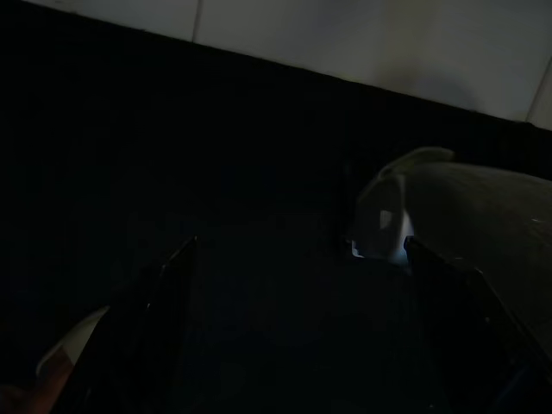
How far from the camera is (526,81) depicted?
0.565 metres

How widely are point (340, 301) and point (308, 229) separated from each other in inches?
5.54

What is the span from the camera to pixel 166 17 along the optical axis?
56.7cm

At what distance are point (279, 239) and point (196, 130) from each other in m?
0.231

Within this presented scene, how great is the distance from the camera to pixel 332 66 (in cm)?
56.9

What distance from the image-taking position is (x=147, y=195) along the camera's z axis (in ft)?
1.945

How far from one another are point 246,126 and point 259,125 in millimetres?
22

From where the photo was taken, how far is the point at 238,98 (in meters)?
0.568

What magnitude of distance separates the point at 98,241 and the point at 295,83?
43.7 centimetres

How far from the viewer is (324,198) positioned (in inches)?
22.97

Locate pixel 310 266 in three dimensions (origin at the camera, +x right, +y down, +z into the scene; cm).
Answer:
(5.8, 10.3, 60.1)

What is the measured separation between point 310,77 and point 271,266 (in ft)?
1.063

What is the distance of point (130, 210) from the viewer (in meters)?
0.598

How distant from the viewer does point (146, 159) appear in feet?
1.917

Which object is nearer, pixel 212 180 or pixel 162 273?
pixel 162 273

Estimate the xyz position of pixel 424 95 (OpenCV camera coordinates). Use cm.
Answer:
(24.6, -18.6, 56.8)

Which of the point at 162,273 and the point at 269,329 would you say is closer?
the point at 162,273

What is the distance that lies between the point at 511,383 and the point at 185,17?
64.3 centimetres

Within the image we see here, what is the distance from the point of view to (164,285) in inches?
3.13

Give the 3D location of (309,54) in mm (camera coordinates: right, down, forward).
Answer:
(54, -253, 569)
